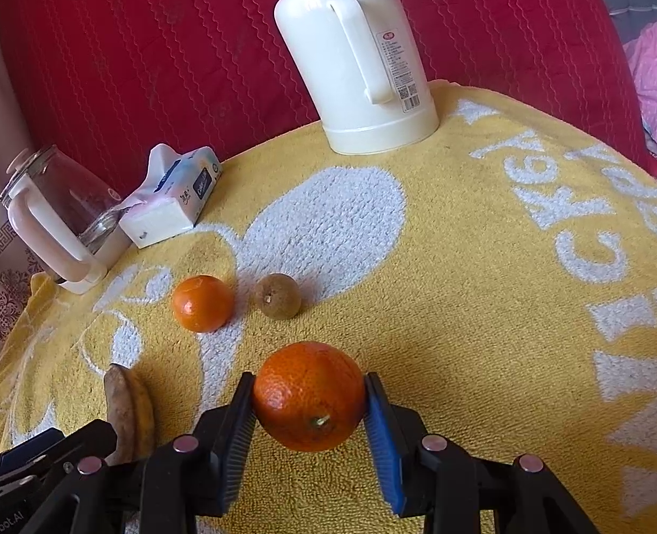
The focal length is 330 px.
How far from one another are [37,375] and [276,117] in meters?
0.658

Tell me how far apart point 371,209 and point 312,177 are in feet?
0.314

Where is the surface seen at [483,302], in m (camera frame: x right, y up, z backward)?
(0.076, -0.016, -0.149)

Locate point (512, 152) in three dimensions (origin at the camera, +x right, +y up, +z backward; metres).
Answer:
(0.152, 0.098, -0.231)

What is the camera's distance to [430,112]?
0.297m

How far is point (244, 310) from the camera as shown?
8.06 inches

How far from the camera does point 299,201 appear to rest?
27.5 cm

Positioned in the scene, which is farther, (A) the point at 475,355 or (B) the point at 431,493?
(A) the point at 475,355

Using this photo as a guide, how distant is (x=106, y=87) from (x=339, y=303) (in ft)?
2.829

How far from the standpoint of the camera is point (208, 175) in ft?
1.234

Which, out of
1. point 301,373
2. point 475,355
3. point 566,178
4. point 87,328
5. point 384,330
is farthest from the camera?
point 87,328

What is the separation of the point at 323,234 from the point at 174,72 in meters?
0.684

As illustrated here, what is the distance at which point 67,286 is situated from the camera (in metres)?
0.343

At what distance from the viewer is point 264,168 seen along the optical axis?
1.216 ft

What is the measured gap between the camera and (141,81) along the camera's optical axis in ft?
2.017

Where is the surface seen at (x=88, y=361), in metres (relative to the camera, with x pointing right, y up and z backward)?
(-0.216, -0.081, -0.230)

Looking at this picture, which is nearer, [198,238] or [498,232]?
[498,232]

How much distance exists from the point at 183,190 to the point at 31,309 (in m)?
0.334

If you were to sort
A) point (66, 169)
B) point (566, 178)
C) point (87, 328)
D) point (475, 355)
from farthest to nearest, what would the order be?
1. point (66, 169)
2. point (87, 328)
3. point (566, 178)
4. point (475, 355)

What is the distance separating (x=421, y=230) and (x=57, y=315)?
1.503ft

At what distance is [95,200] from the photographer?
13.55 inches

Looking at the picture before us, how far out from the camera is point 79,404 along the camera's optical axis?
0.642 ft

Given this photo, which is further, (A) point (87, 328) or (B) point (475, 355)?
(A) point (87, 328)
